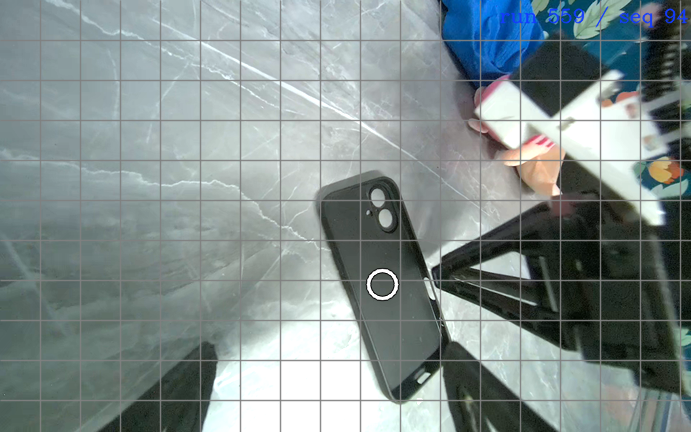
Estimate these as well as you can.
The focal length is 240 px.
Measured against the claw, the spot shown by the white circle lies right.
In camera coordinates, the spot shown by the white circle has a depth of 19.2 cm.
